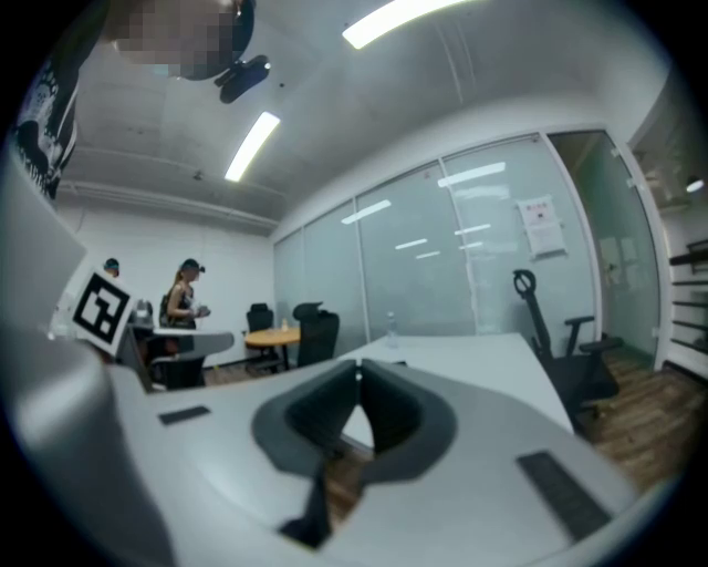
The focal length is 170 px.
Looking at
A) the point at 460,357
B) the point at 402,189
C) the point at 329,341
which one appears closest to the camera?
the point at 460,357

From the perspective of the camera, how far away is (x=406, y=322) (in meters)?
1.545

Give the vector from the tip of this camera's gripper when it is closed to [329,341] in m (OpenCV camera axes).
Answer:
(-0.207, 0.384, 1.004)

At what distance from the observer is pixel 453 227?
1320 millimetres

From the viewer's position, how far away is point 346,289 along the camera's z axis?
2.015m

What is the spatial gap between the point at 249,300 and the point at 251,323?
0.462 metres

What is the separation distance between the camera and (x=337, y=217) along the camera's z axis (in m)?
2.178

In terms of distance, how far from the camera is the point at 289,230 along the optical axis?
291.6 centimetres

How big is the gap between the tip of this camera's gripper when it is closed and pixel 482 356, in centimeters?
86.9

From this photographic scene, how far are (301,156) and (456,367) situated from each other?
3.297 meters

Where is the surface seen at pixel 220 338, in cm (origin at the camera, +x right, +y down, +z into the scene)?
(-15.7, 6.6, 14.9)

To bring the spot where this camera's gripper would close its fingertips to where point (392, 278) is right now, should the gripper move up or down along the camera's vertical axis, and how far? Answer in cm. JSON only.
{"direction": "up", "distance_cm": 6.3}

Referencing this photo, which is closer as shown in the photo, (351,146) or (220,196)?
(351,146)

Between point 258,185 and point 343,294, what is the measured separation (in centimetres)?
227.8

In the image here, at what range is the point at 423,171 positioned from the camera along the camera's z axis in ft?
4.866

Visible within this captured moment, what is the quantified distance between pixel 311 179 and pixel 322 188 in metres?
0.452

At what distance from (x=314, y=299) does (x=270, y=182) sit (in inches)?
97.02

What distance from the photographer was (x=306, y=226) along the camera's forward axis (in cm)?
259.3

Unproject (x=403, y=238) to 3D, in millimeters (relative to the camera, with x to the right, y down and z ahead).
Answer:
(437, -410, 1608)

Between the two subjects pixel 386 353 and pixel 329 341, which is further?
pixel 329 341

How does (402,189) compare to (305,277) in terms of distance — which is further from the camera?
(305,277)

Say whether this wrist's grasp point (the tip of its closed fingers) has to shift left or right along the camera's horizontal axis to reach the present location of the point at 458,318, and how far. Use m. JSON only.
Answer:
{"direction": "right", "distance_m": 0.846}

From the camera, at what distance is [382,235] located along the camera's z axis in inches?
69.08

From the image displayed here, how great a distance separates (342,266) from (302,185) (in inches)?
76.68

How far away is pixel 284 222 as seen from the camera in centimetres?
308.2

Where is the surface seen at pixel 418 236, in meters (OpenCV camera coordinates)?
(0.566, -0.413, 1.513)

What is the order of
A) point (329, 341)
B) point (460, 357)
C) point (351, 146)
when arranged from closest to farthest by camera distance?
1. point (460, 357)
2. point (329, 341)
3. point (351, 146)
